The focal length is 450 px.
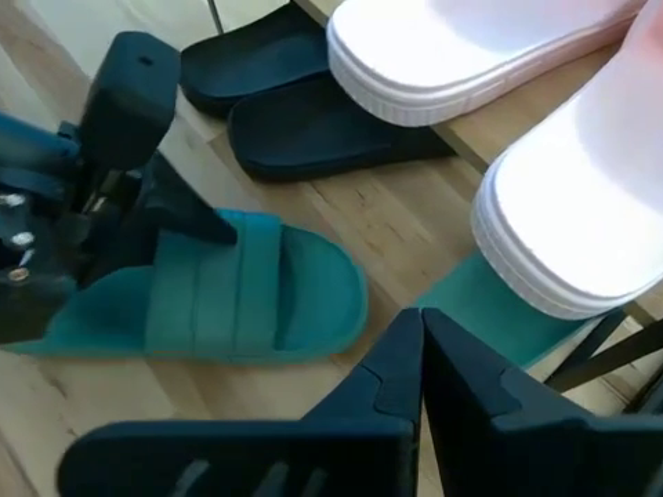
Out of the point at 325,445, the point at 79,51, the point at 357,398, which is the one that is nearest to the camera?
the point at 325,445

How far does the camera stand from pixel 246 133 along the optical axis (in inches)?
14.68

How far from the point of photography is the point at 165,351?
11.30 inches

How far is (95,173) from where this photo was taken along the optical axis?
0.722 feet

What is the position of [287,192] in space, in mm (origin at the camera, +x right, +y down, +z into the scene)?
(-34, -46, 373)

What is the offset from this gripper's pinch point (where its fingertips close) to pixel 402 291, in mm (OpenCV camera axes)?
(30, 13, 225)

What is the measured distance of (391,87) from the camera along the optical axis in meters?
0.190

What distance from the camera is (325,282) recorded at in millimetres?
326

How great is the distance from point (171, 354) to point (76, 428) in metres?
0.085

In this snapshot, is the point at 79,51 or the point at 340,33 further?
the point at 79,51

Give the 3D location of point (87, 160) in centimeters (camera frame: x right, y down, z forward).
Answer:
(-11.1, -4.0, 22.0)

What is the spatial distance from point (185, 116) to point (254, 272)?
0.615 feet

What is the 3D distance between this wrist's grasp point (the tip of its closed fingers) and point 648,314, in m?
0.117

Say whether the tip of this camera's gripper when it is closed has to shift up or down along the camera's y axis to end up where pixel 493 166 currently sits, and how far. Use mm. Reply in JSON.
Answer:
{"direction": "up", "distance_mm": 51}

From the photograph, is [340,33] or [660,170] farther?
[340,33]

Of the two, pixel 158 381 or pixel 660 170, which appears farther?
pixel 158 381

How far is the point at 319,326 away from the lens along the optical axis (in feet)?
1.031

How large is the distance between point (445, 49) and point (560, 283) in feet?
0.389

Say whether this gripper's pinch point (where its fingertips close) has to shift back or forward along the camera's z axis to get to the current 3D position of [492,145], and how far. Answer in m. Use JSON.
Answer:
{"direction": "forward", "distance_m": 0.100}

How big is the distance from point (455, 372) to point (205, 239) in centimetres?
24.5

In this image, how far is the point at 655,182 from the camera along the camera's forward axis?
16.6 centimetres

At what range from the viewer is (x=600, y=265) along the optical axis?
15.0cm

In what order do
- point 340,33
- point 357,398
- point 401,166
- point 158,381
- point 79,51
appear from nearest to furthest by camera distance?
point 357,398
point 340,33
point 158,381
point 401,166
point 79,51

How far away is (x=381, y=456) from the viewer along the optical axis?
0.035 m

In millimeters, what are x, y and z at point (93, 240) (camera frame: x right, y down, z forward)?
(-121, -4, 244)

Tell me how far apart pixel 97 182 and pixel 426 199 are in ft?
0.765

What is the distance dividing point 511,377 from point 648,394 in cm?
29.2
